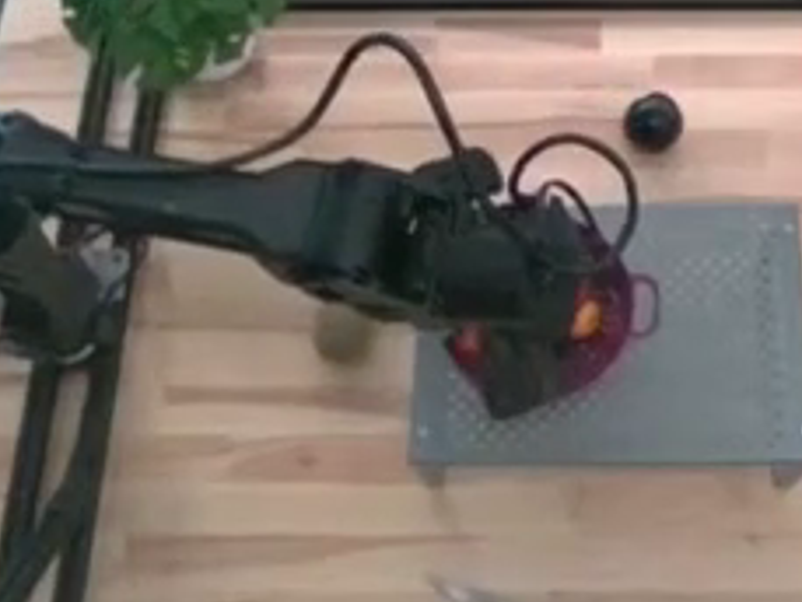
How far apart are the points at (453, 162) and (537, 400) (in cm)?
17.3
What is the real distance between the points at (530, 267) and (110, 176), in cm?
23.9
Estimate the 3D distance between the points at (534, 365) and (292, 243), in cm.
20.2
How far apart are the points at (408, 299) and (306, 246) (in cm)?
6.6
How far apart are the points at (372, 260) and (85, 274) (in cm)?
41.2
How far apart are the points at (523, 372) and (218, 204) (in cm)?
23.1
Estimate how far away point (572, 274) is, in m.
0.651
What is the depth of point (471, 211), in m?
0.774
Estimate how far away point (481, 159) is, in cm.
77.2
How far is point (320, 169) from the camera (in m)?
0.614
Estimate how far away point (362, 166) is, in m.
0.626
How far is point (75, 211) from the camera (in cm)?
62.2
